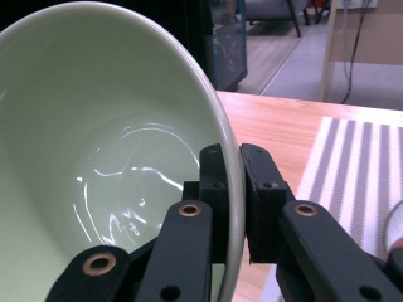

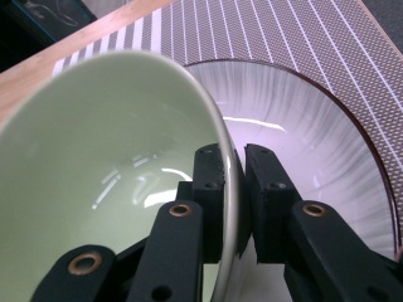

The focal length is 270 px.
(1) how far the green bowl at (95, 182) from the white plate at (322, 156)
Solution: 13.8 cm.
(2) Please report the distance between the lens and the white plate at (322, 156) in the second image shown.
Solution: 12.2 cm.
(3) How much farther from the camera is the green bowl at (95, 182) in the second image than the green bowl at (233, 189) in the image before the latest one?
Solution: 10.5 cm.
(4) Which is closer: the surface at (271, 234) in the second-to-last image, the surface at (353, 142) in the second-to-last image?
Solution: The surface at (271, 234) in the second-to-last image.
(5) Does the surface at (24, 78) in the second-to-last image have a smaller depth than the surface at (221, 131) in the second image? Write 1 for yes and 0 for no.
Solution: 0
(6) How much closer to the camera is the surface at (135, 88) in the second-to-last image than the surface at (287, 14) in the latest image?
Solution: 4.9 cm.
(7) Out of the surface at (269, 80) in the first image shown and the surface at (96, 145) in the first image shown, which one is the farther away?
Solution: The surface at (269, 80) in the first image shown.
